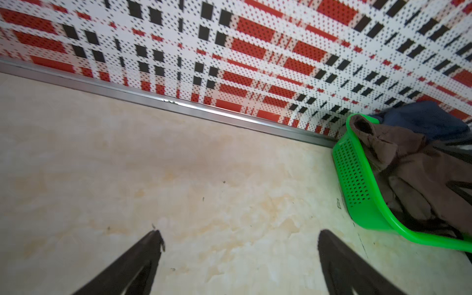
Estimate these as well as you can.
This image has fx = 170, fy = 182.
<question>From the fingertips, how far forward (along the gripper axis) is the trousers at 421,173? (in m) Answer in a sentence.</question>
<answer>The remaining forward travel before the fingers are even with the trousers at 421,173 is 0.22 m.</answer>
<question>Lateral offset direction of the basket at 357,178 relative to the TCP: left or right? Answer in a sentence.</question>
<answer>Measured against the claw, the basket at 357,178 lies right.</answer>
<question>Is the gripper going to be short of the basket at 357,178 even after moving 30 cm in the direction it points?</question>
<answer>no</answer>
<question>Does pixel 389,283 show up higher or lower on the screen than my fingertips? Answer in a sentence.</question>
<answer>Pixel 389,283 is lower in the image.</answer>
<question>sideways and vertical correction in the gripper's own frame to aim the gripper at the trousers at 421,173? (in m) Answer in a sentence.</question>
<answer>The alignment correction needed for the trousers at 421,173 in the tool frame is 0.38 m to the right and 0.11 m down.</answer>
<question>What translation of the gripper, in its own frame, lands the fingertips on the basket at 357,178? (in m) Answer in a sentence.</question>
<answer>Measured from the fingertips in gripper coordinates, the basket at 357,178 lies 0.24 m to the right, 0.12 m down and 0.21 m forward.</answer>
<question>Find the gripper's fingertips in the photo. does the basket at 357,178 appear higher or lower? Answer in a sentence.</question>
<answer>In the photo, the basket at 357,178 appears higher than the gripper's fingertips.</answer>
